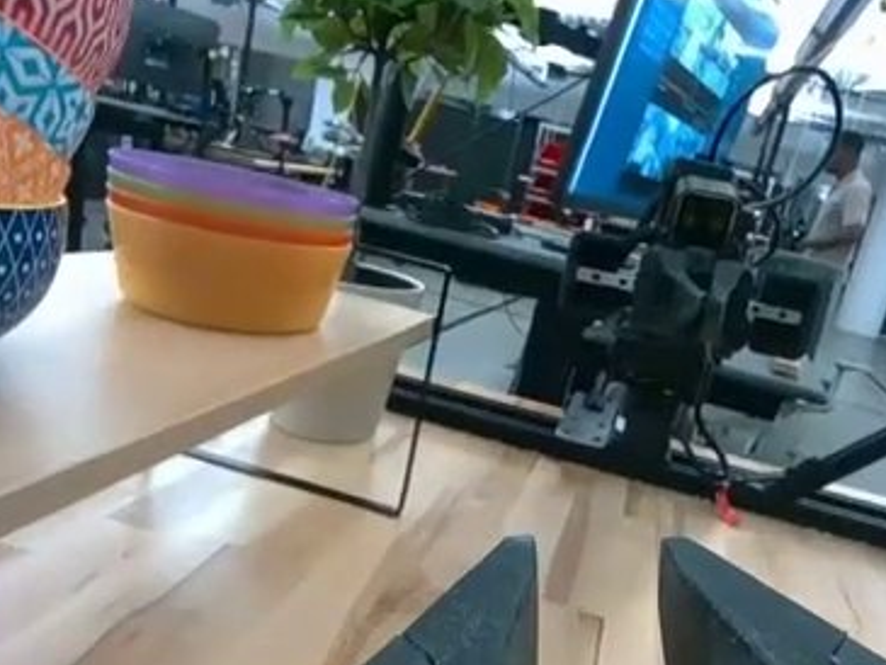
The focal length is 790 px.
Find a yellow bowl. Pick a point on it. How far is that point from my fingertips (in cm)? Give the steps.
Where the fingertips would meet: at (601, 569), depth ≈ 11.0 cm
Yellow bowl: at (212, 280), depth ≈ 35.4 cm
Ahead = object depth − fingertip depth = 35.4 − 11.0 = 24.4 cm
Right of the fingertips ≈ -15.3 cm
Down from the fingertips ≈ -8.8 cm
Straight-line distance = √(ahead² + right² + down²) = √(24.4² + (-15.3)² + (-8.8)²) = 30.1 cm
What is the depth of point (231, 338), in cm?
36.0
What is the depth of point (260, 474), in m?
0.577
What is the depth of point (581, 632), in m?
0.473
